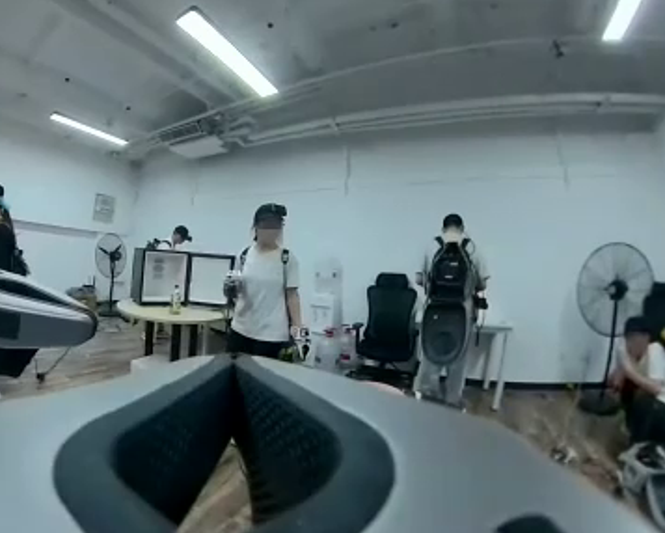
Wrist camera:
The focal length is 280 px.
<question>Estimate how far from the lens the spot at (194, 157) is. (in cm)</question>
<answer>It's about 385.4 cm away.</answer>
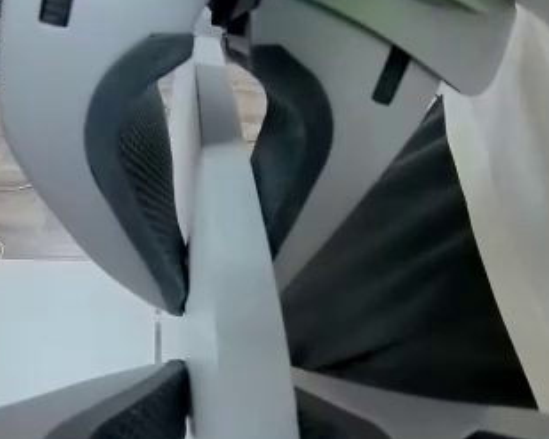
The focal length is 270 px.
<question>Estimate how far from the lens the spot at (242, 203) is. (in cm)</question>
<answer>It's about 7.9 cm away.</answer>
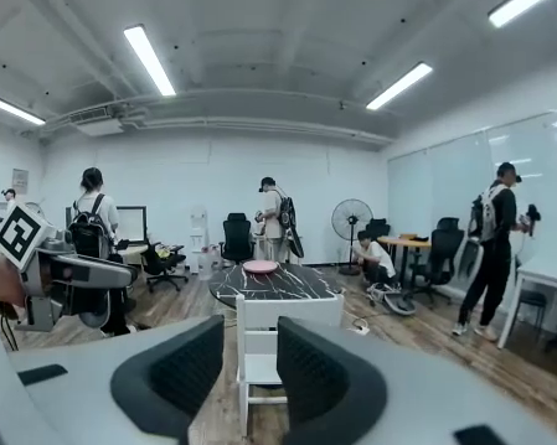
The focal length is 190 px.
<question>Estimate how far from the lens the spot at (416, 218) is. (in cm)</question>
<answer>It's about 308.0 cm away.</answer>
